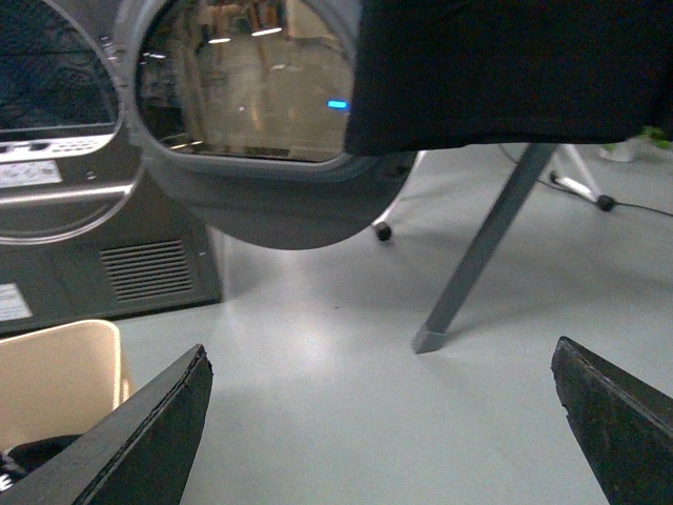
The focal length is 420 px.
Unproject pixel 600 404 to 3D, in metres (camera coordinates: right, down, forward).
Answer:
(0.052, 0.029, 0.082)

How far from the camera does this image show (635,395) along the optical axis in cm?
7.6

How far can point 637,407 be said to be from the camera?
0.242 ft

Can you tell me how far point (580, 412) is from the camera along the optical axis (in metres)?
0.088

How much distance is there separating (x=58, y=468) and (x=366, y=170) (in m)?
0.569

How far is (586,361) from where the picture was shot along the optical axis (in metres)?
0.087

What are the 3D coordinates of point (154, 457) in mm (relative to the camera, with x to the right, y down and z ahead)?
(-33, 36, 74)

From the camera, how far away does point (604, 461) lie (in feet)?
0.269

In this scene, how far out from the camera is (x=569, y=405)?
0.092m

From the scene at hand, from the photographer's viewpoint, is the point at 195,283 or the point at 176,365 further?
the point at 195,283

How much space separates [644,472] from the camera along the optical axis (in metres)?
0.073

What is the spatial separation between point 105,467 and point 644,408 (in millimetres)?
90

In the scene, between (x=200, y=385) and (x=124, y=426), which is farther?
(x=200, y=385)

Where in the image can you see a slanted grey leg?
[478,253]

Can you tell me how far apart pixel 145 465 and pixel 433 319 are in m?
0.812

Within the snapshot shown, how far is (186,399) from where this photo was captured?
3.33 inches
